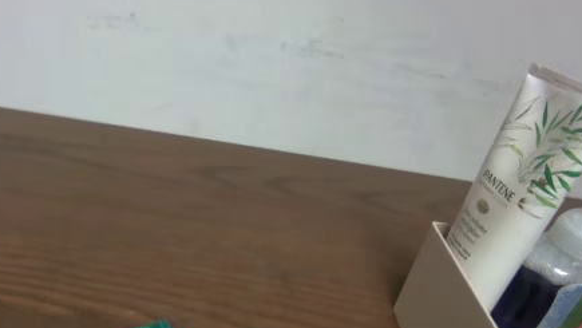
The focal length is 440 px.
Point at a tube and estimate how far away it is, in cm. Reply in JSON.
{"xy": [562, 115], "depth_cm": 23.5}
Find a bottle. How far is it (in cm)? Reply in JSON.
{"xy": [566, 276], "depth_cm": 27.9}
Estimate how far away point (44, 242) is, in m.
0.366
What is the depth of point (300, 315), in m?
0.347
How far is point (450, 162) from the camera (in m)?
0.629
